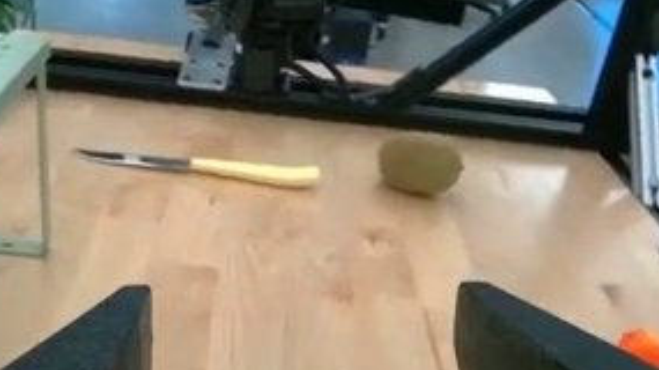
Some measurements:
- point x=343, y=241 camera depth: 583 millimeters
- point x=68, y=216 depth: 547 millimeters
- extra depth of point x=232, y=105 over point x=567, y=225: 108 millimeters
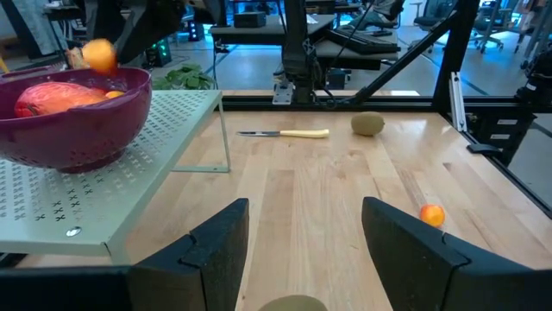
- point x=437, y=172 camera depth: 507 millimeters
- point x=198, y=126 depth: 352 millimeters
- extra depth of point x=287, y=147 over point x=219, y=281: 528 millimeters
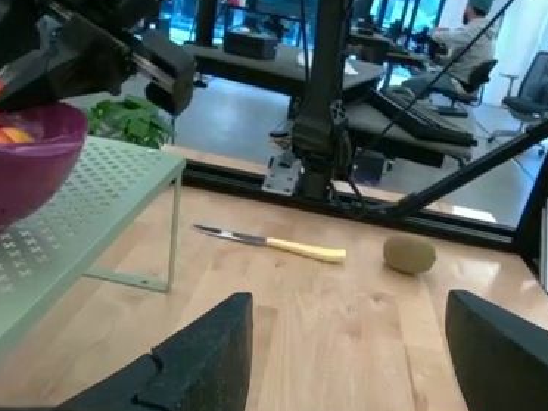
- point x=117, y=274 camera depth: 537 millimeters
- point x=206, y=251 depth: 619 millimeters
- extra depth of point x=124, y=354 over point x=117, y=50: 120 millimeters
